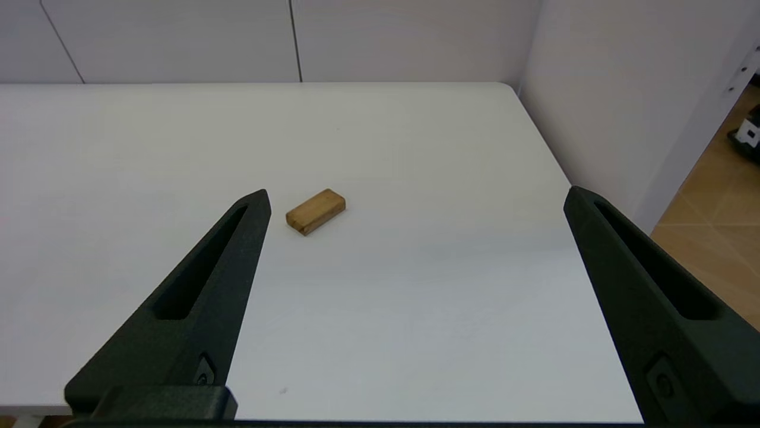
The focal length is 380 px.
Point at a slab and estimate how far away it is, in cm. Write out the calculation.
Position in the image: (315, 211)
Opposite edges: (291, 227), (341, 196)
Span in the image = √((341 − 291)² + (227 − 196)²) = 59 px
Physical span ≈ 6.2 cm
Distance from the camera = focal length × physical span ÷ span in the image = 380 × 6.2 ÷ 59 = 39.9 cm
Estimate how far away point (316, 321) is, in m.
0.308
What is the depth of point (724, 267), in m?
1.320
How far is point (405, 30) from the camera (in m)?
0.621
